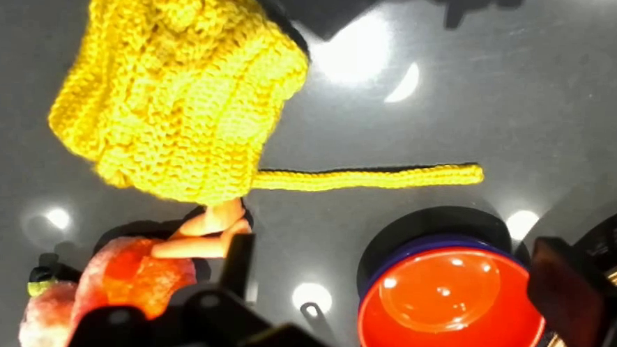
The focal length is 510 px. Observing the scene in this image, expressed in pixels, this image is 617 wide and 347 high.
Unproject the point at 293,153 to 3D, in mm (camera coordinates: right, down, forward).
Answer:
(-11, -15, 397)

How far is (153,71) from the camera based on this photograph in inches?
12.63

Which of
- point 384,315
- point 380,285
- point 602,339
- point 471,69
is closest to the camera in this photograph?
point 602,339

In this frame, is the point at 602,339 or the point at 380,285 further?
the point at 380,285

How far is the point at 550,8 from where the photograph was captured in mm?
342

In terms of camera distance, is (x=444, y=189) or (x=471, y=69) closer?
(x=471, y=69)

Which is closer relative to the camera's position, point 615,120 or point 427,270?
point 615,120

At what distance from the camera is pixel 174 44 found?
0.32m

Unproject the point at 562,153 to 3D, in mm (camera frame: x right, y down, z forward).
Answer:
(187, -14, 381)

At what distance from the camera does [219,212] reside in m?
0.39

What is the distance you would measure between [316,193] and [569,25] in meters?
0.21

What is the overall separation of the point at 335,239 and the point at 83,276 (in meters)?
0.21

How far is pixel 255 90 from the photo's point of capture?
1.149 feet

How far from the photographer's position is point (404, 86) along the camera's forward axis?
37.0cm

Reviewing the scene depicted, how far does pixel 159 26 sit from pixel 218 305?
246 millimetres

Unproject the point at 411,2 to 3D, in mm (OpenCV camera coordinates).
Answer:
(68, -113, 346)

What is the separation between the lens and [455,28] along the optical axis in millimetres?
351

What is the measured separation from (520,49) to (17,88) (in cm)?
36.7

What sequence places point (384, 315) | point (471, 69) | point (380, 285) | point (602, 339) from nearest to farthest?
point (602, 339), point (471, 69), point (380, 285), point (384, 315)

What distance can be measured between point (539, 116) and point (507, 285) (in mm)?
135

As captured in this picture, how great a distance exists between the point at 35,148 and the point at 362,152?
261 millimetres

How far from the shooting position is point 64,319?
42.3 cm

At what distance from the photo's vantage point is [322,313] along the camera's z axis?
44.9cm
